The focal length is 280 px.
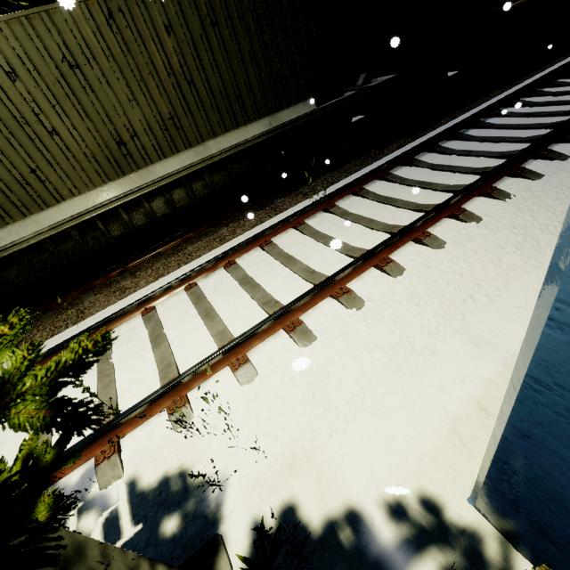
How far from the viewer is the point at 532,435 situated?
3.69 feet

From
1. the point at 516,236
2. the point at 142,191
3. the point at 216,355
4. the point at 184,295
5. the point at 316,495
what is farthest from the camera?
the point at 142,191

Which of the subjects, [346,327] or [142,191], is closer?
[346,327]

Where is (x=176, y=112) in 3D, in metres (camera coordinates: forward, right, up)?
(5.50, -2.09, 3.32)

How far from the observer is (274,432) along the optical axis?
2.63 meters

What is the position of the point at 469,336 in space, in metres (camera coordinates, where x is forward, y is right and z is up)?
(2.92, 1.89, -0.52)

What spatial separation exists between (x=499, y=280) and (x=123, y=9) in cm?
679

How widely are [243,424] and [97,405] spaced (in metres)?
2.40

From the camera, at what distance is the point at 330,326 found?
132 inches

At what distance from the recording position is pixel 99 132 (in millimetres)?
5027

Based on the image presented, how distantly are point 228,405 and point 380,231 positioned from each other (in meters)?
3.43

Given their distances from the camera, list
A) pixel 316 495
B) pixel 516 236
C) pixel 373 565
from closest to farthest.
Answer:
pixel 373 565
pixel 316 495
pixel 516 236

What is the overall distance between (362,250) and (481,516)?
3.12 meters

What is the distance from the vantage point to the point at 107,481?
2650 mm

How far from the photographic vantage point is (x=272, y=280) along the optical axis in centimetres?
444

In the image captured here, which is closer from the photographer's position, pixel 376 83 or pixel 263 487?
pixel 263 487

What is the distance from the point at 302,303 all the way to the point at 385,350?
3.62 feet

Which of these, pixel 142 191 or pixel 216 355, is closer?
pixel 216 355

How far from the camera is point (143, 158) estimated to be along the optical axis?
550 centimetres

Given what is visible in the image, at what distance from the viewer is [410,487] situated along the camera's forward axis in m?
2.11

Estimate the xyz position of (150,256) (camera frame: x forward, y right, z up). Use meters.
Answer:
(6.39, -3.01, 0.65)

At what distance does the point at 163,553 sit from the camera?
2188 mm

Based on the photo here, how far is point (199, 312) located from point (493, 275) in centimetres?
391
